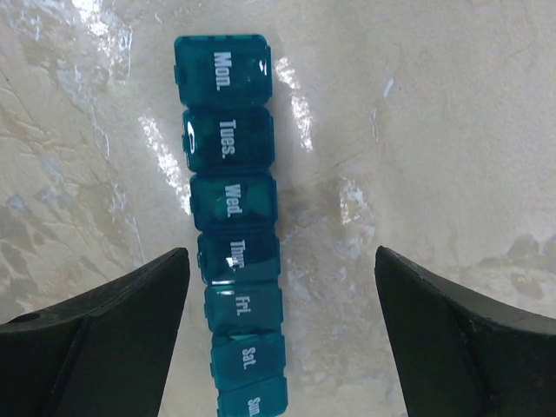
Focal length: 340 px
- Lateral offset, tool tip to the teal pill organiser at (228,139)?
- Left 2 centimeters.
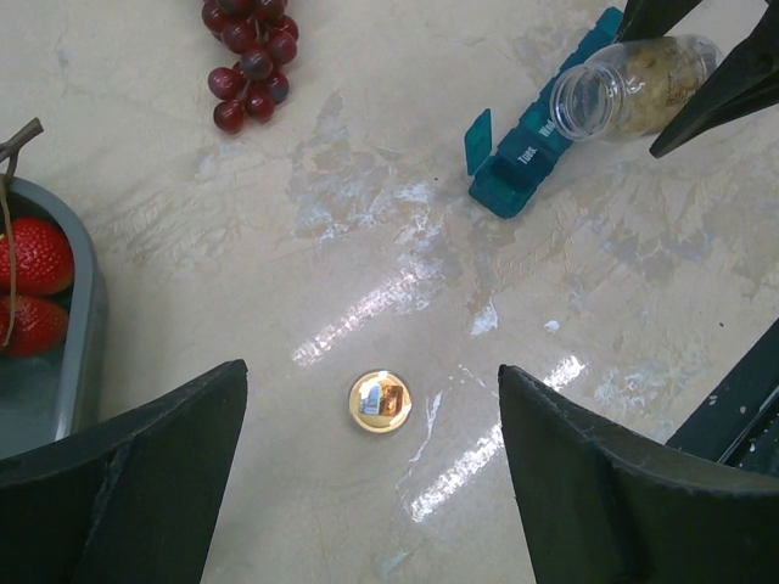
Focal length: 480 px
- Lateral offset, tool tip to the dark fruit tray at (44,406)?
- Left 20 centimeters.
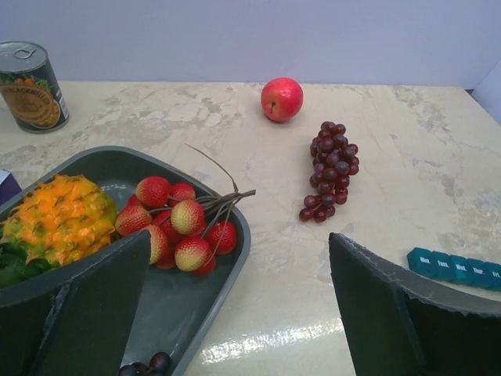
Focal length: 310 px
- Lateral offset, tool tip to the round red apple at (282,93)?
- Right 6 centimeters.
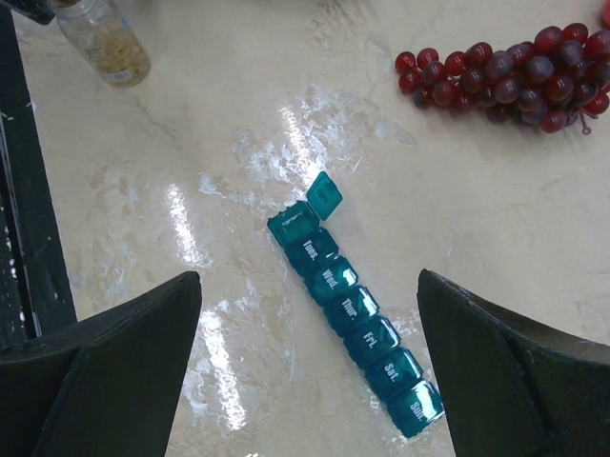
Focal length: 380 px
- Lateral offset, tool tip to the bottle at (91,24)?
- Left 18 centimeters.
